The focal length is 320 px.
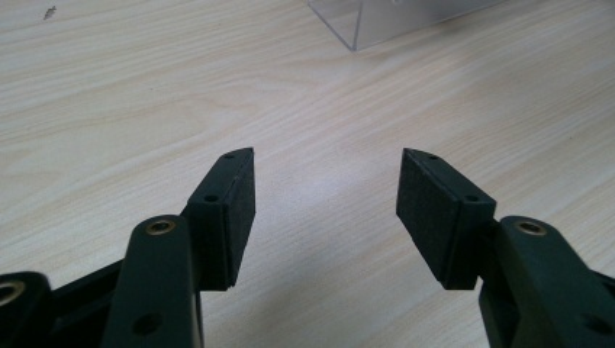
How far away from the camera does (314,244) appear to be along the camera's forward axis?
0.140 meters

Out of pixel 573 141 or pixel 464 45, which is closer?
pixel 573 141

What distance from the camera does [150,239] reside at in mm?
67

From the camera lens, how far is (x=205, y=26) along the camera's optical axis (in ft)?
0.715

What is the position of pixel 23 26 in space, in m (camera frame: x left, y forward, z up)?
(0.192, 0.212, 0.100)

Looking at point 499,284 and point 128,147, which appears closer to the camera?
point 499,284

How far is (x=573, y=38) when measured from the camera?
226 mm

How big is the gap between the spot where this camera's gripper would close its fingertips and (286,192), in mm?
46

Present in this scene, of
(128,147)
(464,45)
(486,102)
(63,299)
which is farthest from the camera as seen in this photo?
(464,45)

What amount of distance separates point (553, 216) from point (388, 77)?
116 mm

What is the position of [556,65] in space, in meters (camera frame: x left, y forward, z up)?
(-0.167, 0.210, 0.073)

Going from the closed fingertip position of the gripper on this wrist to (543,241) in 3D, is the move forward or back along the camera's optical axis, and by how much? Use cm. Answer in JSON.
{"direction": "back", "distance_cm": 4.8}

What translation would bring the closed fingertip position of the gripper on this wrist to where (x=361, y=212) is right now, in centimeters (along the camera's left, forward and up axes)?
(-1.6, 3.7, -1.6)

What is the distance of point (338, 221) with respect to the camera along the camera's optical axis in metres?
0.146

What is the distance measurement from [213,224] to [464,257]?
0.061m

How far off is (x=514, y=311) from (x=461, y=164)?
4.43 inches

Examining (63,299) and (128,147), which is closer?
(63,299)

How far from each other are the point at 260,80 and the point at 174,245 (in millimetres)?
146

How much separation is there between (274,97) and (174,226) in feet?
0.419

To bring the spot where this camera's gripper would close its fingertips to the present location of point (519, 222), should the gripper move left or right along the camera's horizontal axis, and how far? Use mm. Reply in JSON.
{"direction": "right", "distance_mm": 38}

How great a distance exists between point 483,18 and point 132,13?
25.8 centimetres

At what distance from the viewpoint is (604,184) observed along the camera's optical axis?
0.162m

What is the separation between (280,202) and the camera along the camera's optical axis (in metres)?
0.150

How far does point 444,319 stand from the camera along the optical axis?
0.125 meters

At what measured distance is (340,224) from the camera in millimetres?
145

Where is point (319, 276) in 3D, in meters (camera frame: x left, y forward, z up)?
(-0.005, 0.132, -0.043)

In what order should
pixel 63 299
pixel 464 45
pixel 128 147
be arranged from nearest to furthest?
pixel 63 299, pixel 128 147, pixel 464 45
